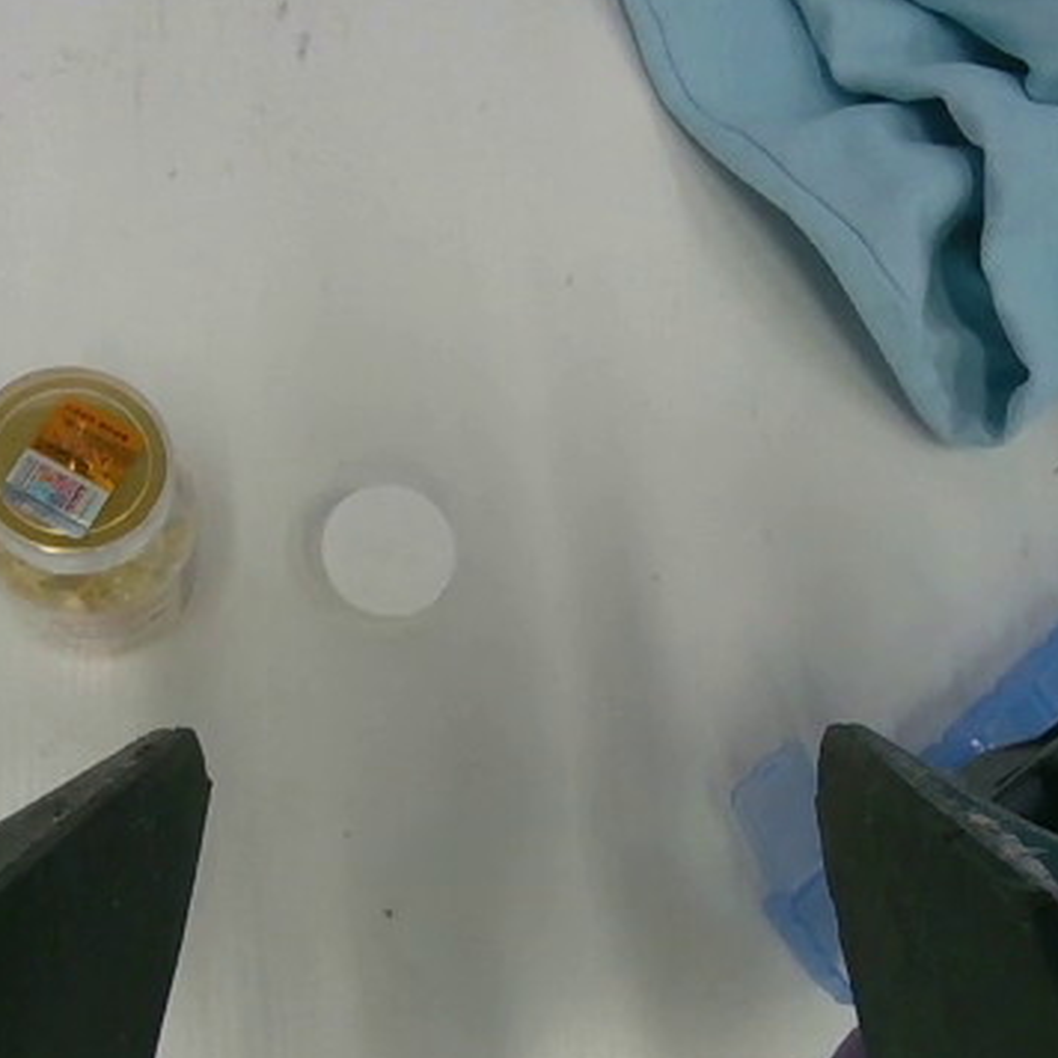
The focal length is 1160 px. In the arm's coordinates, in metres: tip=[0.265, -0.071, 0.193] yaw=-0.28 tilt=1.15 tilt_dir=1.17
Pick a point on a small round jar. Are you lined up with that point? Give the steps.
Small round jar: pixel (78, 482)
Going straight down, the gripper lands at: (340, 829)
Gap right in the picture: about -0.064 m
Gap up in the picture: about 0.061 m
Picture right, in the arm's axes = (cos(yaw), sin(yaw)) = (cos(-0.28), sin(-0.28)) = (0.961, -0.276)
Picture up, in the arm's axes = (-sin(yaw), cos(yaw)) = (0.276, 0.961)
Move = gap right * picture right + gap up * picture up = -0.064 * (0.961, -0.276) + 0.061 * (0.276, 0.961) = (-0.045, 0.076) m
New position = tip + move = (0.265, -0.071) + (-0.045, 0.076) = (0.220, 0.005) m
Distance to move = sqrt((-0.045)^2 + 0.076^2) = 0.088 m
Lined up (within 0.02 m)? 0.088 >= 0.02, so no
